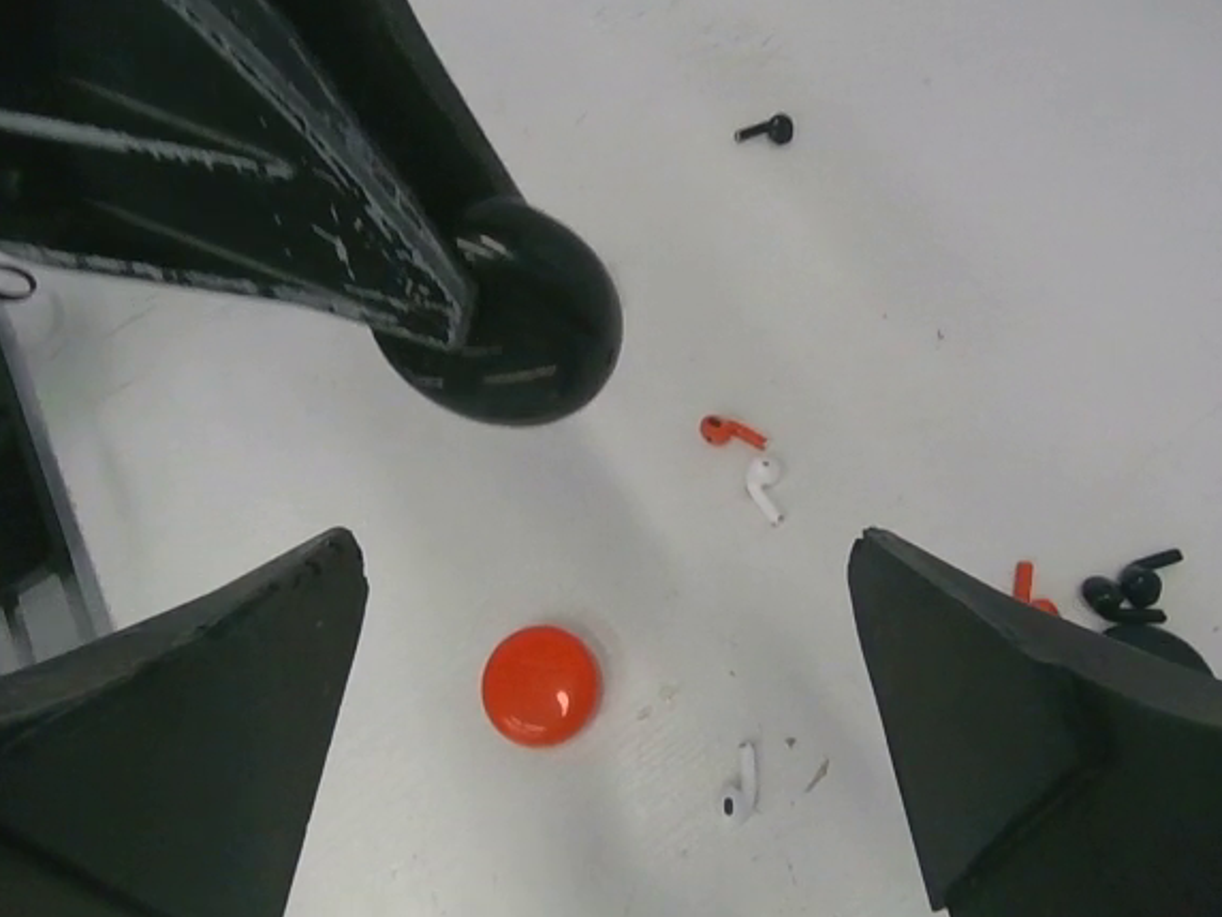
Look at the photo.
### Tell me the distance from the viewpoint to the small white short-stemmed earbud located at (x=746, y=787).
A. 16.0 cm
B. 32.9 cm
B

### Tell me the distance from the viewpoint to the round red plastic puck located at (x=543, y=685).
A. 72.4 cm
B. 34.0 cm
B

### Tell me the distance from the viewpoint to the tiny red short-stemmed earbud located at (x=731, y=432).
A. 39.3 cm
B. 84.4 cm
A

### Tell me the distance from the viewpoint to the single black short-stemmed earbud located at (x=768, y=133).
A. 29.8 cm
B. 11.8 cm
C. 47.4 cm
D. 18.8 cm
C

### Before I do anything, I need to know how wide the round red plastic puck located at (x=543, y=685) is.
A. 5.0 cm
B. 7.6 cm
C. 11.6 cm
A

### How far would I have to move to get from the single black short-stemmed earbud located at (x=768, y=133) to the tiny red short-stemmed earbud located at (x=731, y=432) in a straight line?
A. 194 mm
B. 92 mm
A

